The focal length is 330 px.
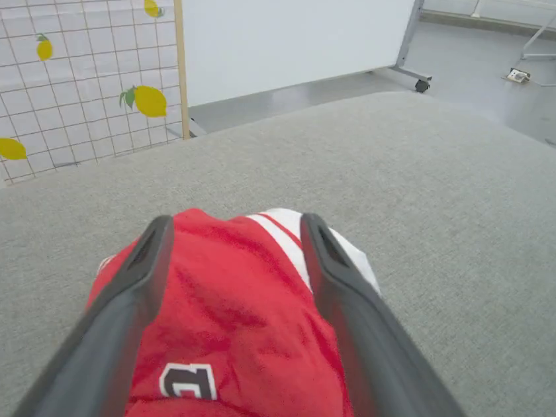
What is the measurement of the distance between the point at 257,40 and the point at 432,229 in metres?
1.006

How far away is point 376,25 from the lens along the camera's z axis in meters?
1.391

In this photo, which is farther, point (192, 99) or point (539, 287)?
point (192, 99)

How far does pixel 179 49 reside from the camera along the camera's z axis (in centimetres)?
75.5

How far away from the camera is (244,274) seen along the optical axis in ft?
0.498

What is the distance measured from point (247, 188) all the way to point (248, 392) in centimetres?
19.7

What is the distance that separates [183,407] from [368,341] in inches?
3.56

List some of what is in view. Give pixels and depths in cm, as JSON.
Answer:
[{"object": "white board", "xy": [300, 29], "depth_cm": 116.2}]

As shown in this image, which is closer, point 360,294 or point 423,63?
point 360,294

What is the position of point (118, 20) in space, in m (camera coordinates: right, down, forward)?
(-0.339, -0.404, 0.633)

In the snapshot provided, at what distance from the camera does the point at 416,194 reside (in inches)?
12.82

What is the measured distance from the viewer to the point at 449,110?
0.526m

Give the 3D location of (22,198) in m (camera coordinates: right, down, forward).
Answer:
(-0.221, -0.008, 0.248)

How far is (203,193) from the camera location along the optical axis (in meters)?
0.282

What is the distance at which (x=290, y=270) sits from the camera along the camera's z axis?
157 mm

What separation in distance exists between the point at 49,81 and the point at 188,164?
1.778ft

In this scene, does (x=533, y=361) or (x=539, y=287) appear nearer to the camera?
(x=533, y=361)

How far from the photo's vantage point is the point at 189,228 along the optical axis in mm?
179
